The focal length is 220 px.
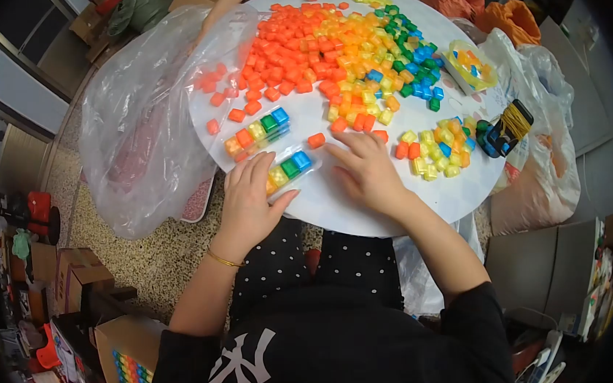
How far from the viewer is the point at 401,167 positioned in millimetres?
366

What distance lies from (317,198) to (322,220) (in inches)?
1.42

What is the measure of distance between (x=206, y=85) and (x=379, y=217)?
43.2cm

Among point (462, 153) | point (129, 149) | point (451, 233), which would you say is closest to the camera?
point (451, 233)

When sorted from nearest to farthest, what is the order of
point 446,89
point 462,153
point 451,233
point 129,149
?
1. point 451,233
2. point 462,153
3. point 446,89
4. point 129,149

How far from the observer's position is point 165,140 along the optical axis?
37.3 cm

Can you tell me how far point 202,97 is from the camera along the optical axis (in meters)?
0.408

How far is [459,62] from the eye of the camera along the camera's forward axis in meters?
0.363

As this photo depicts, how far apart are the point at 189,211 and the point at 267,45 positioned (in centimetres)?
41.1

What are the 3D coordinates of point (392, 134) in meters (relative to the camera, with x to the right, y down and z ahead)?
(0.158, -0.104, 0.380)

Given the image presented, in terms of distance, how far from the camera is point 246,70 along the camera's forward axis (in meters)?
0.407

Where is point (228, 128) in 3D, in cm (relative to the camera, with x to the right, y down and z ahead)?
(-14.3, -11.8, 38.7)

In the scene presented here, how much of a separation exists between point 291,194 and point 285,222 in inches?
7.14

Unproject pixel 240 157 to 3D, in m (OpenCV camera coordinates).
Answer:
(-0.109, -0.057, 0.359)

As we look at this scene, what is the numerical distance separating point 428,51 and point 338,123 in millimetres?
342

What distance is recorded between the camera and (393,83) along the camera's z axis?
14.76 inches

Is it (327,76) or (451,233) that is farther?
(327,76)

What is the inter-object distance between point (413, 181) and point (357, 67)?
0.239 meters

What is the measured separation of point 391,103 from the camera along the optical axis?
38.0 cm

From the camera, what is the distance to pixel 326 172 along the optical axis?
0.340 metres

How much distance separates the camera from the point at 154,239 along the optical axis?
3.131ft

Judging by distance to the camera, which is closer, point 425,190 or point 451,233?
point 451,233
